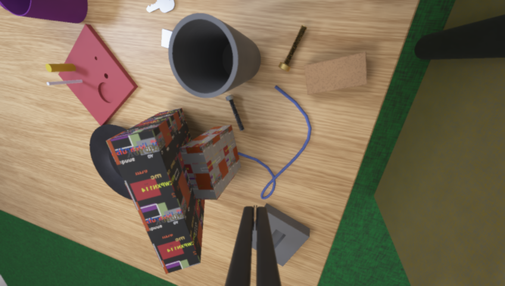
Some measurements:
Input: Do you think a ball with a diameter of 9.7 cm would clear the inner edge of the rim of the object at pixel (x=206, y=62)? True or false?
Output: false
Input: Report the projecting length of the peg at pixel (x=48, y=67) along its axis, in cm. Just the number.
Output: 3.7
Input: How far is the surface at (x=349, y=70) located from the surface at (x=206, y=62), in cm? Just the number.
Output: 16.6
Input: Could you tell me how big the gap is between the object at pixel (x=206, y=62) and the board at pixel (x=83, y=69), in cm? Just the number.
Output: 16.3
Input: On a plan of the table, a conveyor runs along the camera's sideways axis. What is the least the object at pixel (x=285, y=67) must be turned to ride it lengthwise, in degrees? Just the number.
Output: 65
